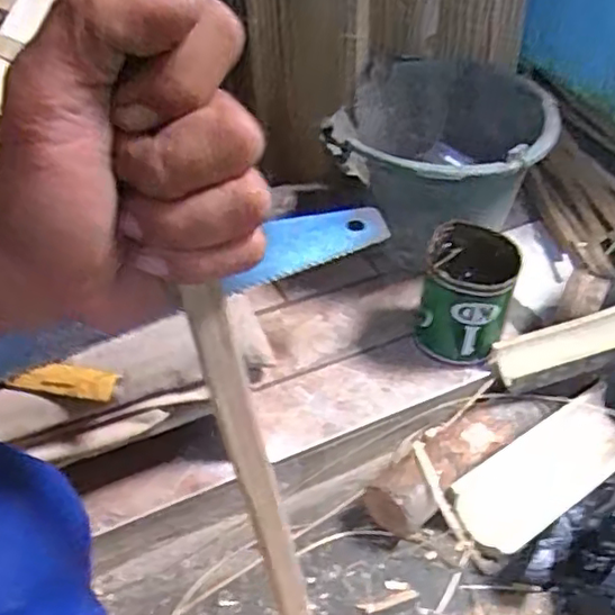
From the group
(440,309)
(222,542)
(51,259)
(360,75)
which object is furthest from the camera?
(360,75)

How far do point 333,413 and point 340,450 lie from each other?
3.9 centimetres

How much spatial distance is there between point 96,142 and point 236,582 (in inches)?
18.89

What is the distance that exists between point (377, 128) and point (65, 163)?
2.258ft

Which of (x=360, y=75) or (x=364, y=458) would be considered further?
(x=360, y=75)

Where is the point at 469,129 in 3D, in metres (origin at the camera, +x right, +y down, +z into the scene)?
(0.205, -0.211, 0.883)

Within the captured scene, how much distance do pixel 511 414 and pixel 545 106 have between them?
35.6 centimetres

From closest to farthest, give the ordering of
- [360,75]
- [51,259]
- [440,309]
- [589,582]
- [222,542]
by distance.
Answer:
[51,259], [589,582], [222,542], [440,309], [360,75]

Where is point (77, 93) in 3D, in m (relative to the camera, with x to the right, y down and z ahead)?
(-0.064, -0.058, 0.224)

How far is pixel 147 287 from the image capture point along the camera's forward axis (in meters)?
0.270

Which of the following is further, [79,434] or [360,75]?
[360,75]

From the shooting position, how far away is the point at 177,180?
0.239 meters

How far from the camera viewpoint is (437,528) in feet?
2.108

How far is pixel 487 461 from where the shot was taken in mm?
646

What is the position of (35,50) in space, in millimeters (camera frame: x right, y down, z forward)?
(-73, -68, 218)

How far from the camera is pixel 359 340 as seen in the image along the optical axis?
772mm

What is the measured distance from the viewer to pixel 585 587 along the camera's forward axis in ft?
1.749

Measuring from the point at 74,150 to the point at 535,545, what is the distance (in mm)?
536

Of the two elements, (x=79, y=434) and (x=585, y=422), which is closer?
(x=79, y=434)

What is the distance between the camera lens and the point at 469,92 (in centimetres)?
87.8

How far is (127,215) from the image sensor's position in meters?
0.254

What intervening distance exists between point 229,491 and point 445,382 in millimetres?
250

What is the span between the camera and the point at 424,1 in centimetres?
94.2
